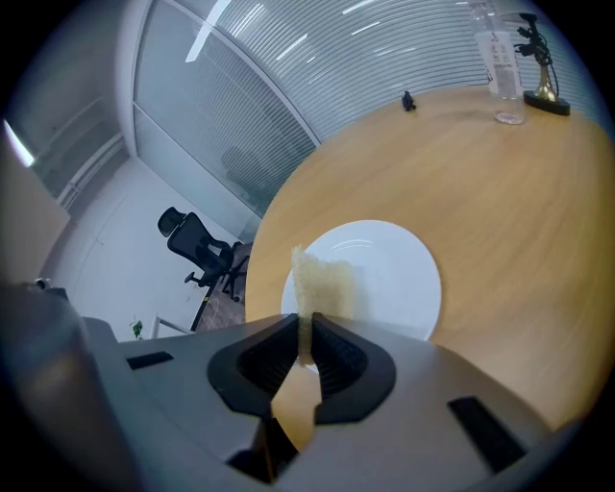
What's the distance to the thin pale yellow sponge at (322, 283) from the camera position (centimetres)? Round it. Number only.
12
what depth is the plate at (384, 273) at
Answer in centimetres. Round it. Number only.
11
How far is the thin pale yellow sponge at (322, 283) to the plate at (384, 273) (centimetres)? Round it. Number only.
5
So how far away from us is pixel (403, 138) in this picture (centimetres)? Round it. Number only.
22
